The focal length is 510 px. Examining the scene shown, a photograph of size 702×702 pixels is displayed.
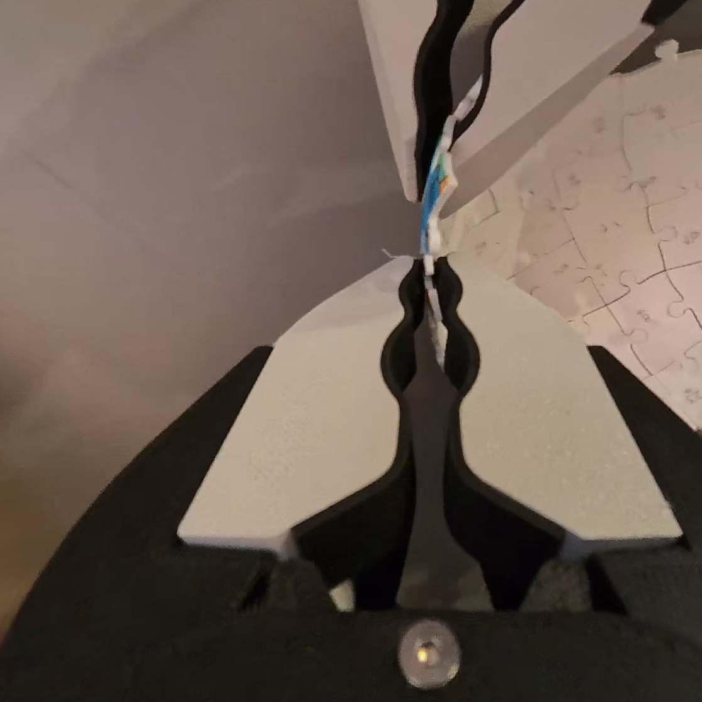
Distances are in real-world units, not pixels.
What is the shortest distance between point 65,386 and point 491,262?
0.437ft

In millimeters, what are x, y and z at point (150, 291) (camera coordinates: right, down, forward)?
(-58, -20, 165)

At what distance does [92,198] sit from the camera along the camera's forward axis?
0.162m

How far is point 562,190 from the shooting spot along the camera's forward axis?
154mm

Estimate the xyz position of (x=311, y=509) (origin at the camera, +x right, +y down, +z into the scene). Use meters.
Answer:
(-0.004, 0.020, 0.070)

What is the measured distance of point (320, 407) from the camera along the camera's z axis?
0.085 meters

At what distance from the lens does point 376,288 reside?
0.110 metres

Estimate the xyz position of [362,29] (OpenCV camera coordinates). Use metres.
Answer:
(0.005, -0.112, 0.166)

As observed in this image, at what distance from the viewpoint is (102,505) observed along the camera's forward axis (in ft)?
0.248

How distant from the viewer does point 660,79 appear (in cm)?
12.9

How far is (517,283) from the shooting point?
170 mm

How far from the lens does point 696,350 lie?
150mm

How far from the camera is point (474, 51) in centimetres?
17.0

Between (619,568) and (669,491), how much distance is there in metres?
0.014
